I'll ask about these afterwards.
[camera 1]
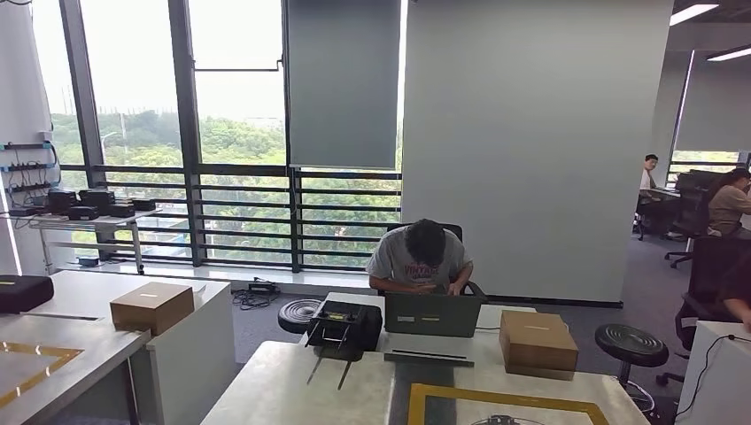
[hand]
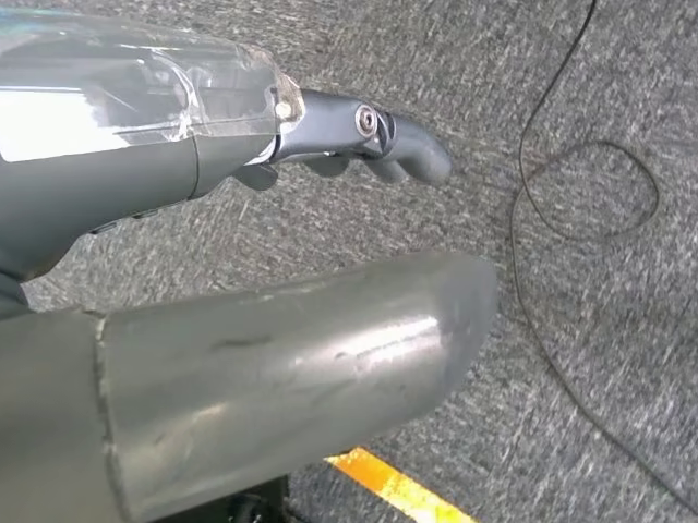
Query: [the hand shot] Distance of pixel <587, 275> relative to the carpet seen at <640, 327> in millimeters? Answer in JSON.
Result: {"answer_mm": 75}
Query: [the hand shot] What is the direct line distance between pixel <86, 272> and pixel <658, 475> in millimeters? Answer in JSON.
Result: {"answer_mm": 761}
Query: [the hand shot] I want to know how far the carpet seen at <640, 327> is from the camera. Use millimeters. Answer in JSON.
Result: {"answer_mm": 500}
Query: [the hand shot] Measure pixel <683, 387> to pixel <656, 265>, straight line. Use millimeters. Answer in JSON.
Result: {"answer_mm": 127}
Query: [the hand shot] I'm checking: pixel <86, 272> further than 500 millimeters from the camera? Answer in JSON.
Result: {"answer": true}
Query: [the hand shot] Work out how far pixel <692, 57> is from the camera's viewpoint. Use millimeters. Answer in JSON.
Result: {"answer_mm": 488}
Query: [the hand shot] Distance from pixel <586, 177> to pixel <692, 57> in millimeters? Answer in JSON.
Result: {"answer_mm": 156}
